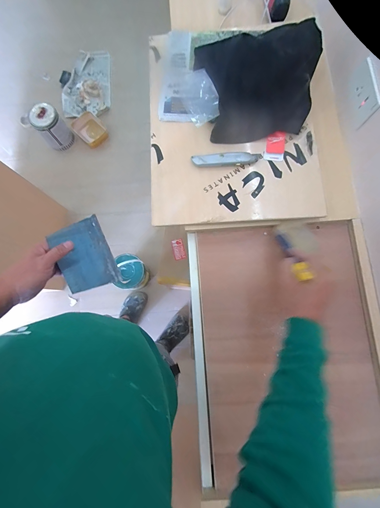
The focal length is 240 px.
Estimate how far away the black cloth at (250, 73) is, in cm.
55.8
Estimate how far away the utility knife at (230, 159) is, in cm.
56.5
